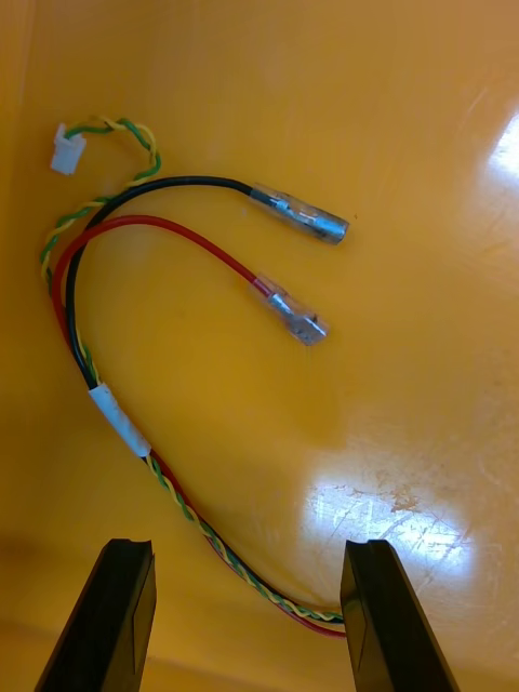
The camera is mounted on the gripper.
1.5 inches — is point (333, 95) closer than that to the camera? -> nope
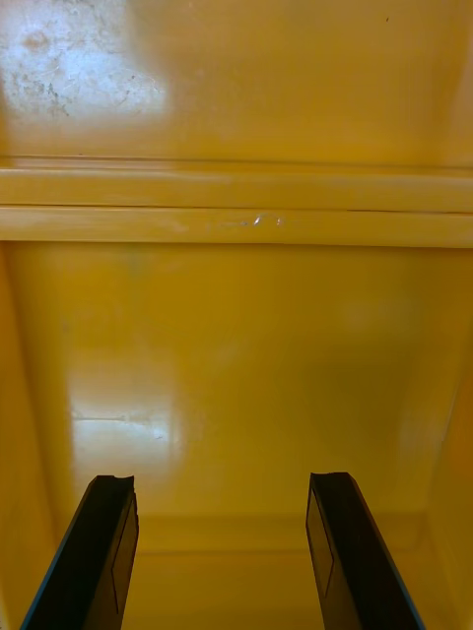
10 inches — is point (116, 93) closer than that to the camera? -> yep
